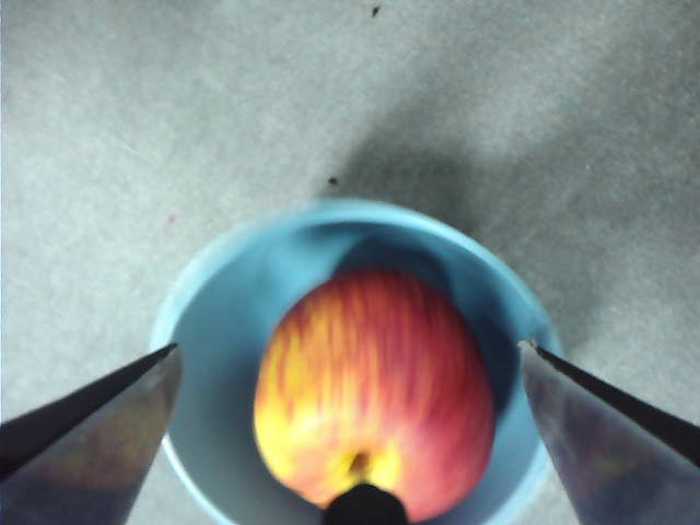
(1) Compute the x-y correction (tool frame, no approach) needed to point the gripper at the apple near (373, 393).
Solution: Go 4mm to the right and 9mm down.
(2) How far should the end effector advance along its axis to be level with the blue bowl near (222, 311)?
Solution: Approx. 35mm.
(3) Is the target, the blue bowl near (222, 311), left or right of where the fingers are?
Solution: Left, no doubt.
